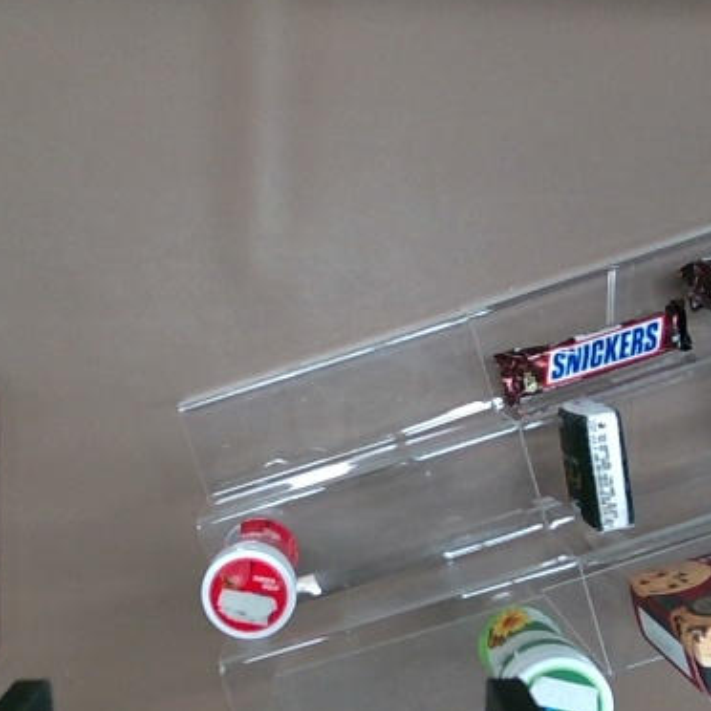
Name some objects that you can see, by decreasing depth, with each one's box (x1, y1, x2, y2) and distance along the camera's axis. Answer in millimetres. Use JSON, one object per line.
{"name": "Snickers candy bar", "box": [493, 300, 692, 407], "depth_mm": 501}
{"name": "small black box", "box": [560, 399, 635, 531], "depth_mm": 434}
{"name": "white red-lidded bottle", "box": [201, 518, 298, 640], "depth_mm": 421}

